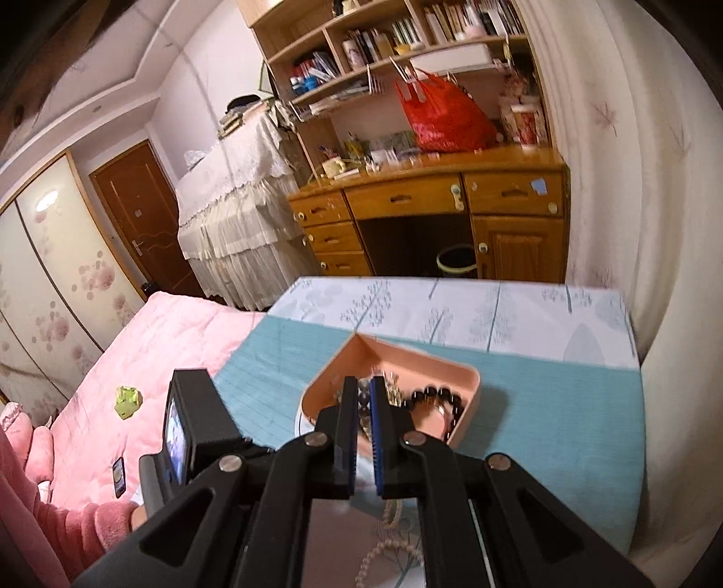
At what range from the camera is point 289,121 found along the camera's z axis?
1.113 meters

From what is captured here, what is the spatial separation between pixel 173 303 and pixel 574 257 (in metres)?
1.798

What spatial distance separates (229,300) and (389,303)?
76.08 inches

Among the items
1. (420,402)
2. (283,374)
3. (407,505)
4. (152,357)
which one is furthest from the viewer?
(152,357)

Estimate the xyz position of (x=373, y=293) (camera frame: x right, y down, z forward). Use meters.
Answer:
(0.020, -0.031, 0.499)

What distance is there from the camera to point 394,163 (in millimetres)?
997

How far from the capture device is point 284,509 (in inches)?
1.97

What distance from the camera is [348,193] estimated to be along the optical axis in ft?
3.480

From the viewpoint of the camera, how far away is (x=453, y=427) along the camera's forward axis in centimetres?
25.7

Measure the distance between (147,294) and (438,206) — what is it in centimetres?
297.3

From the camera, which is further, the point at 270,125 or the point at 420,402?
the point at 270,125

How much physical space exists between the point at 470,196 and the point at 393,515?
0.898m

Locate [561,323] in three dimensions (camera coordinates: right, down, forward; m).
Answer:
(0.269, 0.017, 0.302)

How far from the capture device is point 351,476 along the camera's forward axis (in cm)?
7.0

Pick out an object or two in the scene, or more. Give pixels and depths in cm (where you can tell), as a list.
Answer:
- pink bed (149, 362): 91.3 cm
- pearl necklace (388, 543)

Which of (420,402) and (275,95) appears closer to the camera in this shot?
(420,402)

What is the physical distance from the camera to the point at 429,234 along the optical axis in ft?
4.663

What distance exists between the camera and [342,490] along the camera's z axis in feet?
0.215
